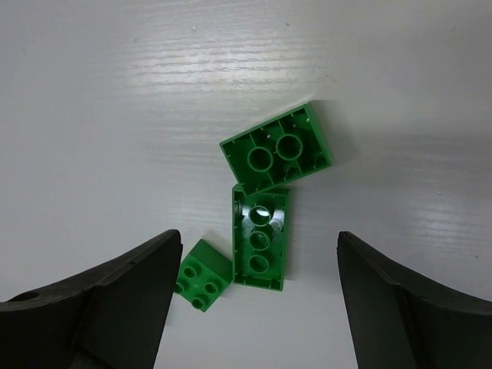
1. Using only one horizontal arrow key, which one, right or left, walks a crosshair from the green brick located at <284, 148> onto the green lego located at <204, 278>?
left
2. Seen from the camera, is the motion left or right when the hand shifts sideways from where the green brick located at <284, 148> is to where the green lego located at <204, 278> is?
left
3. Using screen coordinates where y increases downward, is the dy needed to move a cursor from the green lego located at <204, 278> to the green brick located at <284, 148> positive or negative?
negative
